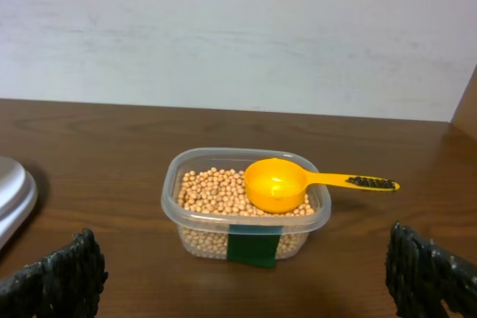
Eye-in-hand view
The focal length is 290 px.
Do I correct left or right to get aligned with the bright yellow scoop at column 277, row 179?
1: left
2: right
2
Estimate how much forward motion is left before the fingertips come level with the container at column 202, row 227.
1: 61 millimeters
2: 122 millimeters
2
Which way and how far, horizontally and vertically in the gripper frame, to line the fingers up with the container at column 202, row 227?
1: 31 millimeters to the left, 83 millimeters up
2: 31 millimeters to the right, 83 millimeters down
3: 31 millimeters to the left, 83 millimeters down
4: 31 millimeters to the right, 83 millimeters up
3
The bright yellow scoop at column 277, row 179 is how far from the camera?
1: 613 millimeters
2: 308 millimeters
2
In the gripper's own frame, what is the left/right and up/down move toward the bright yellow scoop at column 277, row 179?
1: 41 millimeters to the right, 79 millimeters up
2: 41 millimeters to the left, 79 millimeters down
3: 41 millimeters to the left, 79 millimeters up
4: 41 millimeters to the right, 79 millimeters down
4
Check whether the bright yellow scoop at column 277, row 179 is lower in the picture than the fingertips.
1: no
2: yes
1
